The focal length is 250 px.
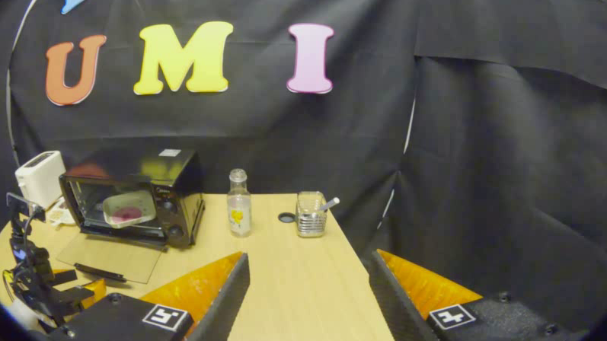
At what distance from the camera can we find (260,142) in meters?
0.825

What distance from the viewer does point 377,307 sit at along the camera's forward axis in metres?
0.386

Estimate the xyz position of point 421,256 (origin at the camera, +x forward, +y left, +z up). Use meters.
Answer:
(0.801, -0.454, -0.381)

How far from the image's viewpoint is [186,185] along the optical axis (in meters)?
0.511

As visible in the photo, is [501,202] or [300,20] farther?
[300,20]

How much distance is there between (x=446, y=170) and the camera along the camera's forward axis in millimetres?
720

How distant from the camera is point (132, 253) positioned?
44.2 cm

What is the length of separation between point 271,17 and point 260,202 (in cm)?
72.2

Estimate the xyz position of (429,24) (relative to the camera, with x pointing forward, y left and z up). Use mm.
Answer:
(690, -501, 646)

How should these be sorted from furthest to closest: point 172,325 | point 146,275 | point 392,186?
point 392,186
point 146,275
point 172,325

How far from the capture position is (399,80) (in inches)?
32.91

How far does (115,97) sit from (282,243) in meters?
0.816

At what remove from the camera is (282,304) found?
0.390 m

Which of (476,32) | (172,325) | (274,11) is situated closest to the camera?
(172,325)

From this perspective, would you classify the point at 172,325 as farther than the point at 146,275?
No

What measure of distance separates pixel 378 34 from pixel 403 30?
12.0cm

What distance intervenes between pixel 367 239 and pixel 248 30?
111.3 cm

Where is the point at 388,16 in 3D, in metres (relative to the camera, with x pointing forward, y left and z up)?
(0.741, -0.345, 0.699)

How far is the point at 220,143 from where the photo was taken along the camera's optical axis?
0.797 meters

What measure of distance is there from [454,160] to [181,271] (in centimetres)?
84.4

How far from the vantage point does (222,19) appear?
0.653 metres

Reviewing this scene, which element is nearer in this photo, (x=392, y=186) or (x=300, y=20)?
(x=300, y=20)
